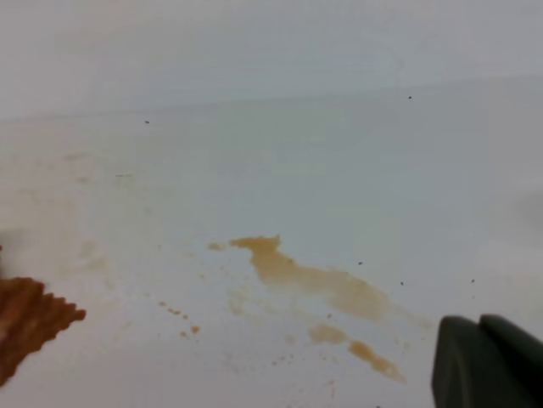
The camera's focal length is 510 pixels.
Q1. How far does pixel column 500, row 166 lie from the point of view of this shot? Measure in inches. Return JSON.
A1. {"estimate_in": 19.8}

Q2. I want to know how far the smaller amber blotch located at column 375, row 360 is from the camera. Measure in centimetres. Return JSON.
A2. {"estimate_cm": 33.1}

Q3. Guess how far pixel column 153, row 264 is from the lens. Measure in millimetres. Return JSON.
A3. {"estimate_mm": 397}

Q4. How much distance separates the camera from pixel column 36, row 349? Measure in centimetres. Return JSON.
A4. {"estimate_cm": 33.1}

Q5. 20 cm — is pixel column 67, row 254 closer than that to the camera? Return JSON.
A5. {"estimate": false}

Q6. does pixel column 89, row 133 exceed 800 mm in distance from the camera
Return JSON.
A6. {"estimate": false}

